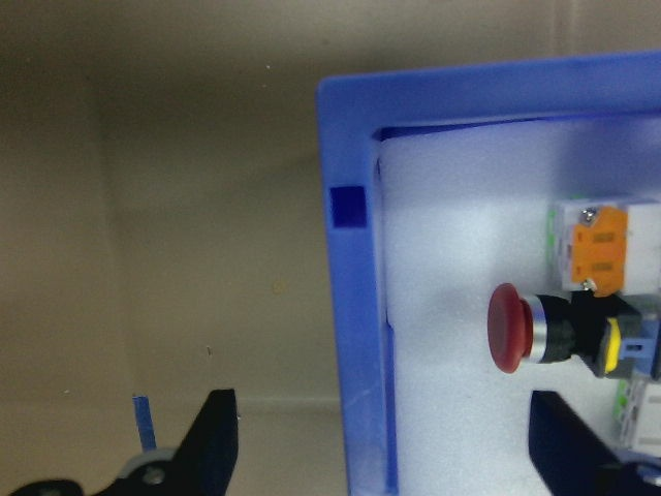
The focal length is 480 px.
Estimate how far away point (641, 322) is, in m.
0.188
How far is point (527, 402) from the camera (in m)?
0.243
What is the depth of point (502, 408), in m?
0.245
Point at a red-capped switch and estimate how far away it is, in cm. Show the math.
Pixel: (511, 329)
Endpoints: (508, 283), (508, 372)
Apparent span = 372 - 283 = 89 px
Physical span ~ 3.8 cm
Depth = focal length * physical span / apparent span = 480 * 3.8 / 89 = 20.5 cm
